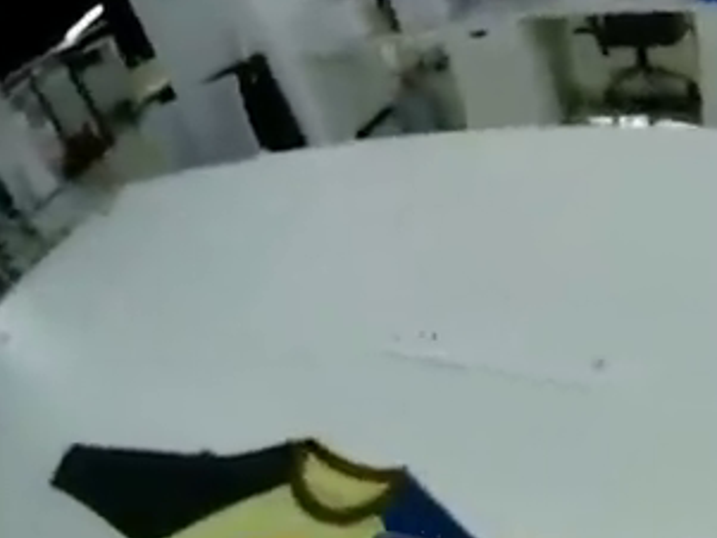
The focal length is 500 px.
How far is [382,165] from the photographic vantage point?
1.06 m

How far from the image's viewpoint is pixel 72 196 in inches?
205.24

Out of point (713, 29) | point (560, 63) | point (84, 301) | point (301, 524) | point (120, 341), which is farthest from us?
point (560, 63)

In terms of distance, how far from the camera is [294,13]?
9.003 ft

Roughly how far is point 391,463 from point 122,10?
3.72 metres

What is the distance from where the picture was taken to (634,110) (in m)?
2.64

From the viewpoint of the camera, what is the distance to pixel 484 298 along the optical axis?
24.33 inches

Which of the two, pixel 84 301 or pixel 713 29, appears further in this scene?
pixel 713 29

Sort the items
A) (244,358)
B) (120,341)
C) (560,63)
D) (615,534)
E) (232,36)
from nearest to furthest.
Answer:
(615,534)
(244,358)
(120,341)
(560,63)
(232,36)

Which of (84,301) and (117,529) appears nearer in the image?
(117,529)

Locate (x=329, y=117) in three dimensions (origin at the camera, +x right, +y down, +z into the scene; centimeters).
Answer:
(-17.6, -92.3, 298.4)

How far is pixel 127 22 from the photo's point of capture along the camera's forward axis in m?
3.08

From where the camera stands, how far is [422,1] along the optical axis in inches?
86.69

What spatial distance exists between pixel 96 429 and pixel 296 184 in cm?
69.6

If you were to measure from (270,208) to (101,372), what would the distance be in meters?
0.51

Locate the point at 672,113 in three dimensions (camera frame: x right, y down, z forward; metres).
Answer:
(1.826, -0.974, 2.472)

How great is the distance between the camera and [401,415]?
521 mm

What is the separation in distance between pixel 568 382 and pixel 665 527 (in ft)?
0.61

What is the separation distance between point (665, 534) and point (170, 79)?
367.8 centimetres

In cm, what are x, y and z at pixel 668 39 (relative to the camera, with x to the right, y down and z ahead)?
(176.9, -140.2, 233.5)

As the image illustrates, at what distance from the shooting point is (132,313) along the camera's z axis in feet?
3.23

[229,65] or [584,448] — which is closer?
[584,448]

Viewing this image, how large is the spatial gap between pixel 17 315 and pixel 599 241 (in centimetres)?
160.4
